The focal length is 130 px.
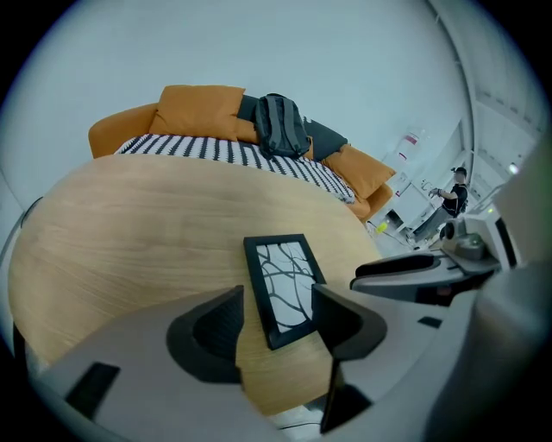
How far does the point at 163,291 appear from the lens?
114 millimetres

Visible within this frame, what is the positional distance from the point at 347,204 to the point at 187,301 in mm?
827

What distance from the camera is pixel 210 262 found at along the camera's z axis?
0.527 feet

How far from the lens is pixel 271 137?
654 millimetres

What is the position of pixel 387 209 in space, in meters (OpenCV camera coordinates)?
(1.733, -0.193, 1.682)

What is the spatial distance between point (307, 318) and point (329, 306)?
11.4cm

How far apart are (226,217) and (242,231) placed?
0.129ft

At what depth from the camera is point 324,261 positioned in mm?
234

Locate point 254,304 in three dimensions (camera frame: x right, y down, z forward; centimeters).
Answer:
(-2.8, 10.5, 14.7)

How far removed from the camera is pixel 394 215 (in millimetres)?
1969

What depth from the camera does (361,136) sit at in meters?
1.02

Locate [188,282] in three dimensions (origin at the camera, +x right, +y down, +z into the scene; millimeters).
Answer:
(-109, 75, 134)

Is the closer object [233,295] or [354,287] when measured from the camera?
[233,295]

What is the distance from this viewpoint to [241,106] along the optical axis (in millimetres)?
668

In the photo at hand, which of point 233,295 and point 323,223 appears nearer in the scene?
point 233,295

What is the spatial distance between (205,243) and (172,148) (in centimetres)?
57.7

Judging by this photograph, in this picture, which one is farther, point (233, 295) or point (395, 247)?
point (395, 247)

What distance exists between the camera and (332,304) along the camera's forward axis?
6.3 centimetres

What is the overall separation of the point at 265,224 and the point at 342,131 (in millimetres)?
1276

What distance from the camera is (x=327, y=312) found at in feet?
0.22

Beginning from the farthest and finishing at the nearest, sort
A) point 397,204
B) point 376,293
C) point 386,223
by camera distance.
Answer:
point 397,204, point 386,223, point 376,293

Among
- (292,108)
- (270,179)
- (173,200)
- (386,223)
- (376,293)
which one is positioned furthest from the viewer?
(386,223)

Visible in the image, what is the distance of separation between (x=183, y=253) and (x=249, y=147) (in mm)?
713
